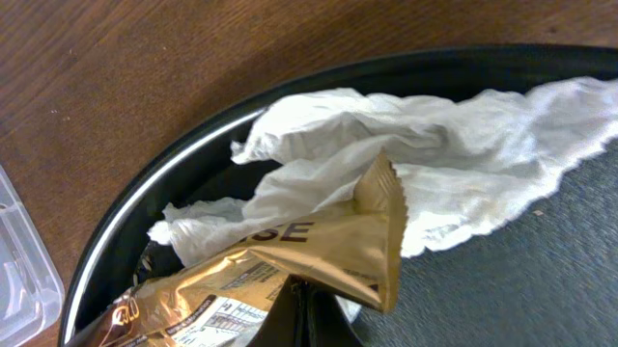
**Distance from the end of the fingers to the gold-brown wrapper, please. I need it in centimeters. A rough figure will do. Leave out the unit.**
3

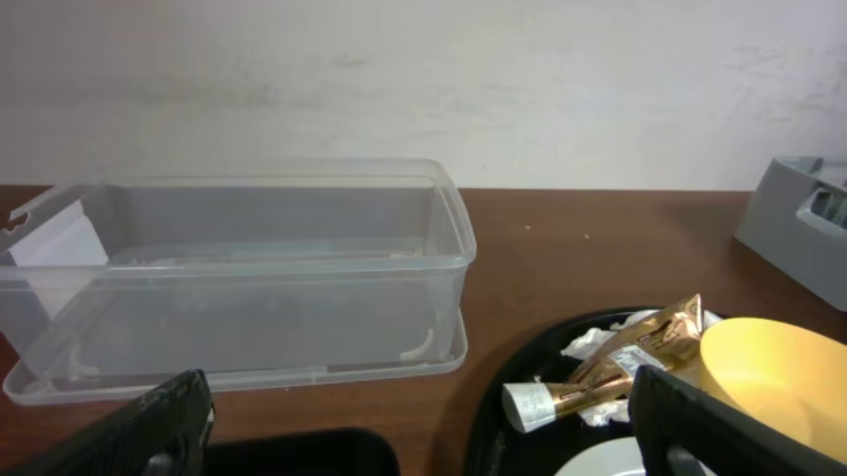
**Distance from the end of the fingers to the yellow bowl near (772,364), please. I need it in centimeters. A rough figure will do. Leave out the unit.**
34

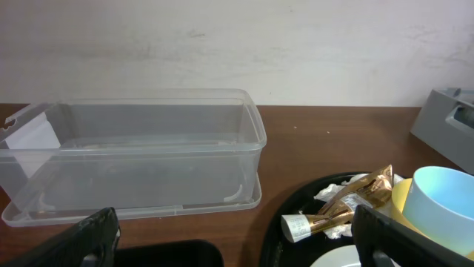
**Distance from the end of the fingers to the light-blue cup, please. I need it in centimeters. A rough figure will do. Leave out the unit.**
23

